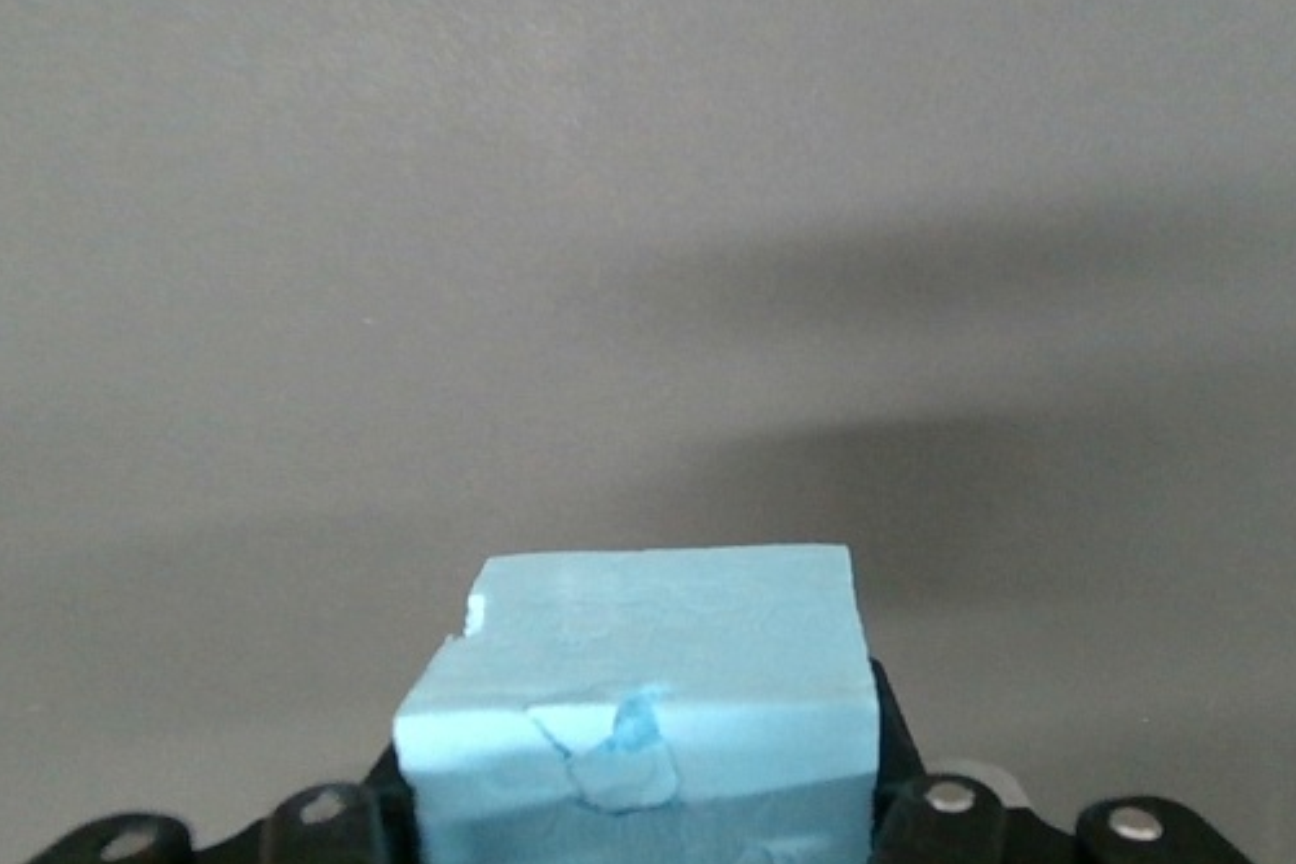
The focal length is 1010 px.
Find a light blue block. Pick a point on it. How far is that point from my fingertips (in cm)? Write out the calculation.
Where the fingertips would meet: pixel (666, 752), depth ≈ 16.4 cm
Light blue block: pixel (637, 748), depth ≈ 11.9 cm
Ahead = object depth - fingertip depth = 11.9 - 16.4 = -4.5 cm
Right of the fingertips ≈ -0.1 cm
Down from the fingertips ≈ -1.8 cm
Straight-line distance = √(ahead² + right² + down²) = √((-4.5)² + (-0.1)² + (-1.8)²) = 4.8 cm
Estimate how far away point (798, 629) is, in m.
0.135
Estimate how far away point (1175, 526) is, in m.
0.332
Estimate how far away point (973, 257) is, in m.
0.309
